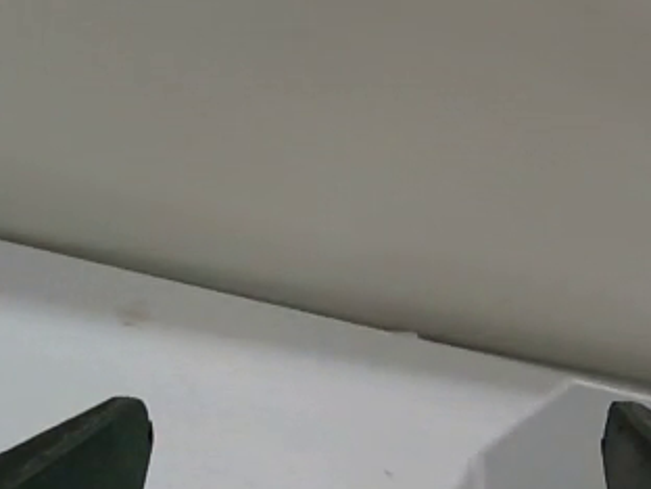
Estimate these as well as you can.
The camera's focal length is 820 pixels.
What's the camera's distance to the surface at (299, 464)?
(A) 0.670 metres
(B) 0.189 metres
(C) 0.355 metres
A
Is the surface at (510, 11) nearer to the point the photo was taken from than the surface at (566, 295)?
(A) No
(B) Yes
B
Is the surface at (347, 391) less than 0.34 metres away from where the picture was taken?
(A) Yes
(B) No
B
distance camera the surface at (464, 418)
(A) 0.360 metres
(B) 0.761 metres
B
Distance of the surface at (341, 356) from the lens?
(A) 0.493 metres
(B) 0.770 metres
B
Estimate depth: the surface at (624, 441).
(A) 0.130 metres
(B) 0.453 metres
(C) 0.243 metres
A
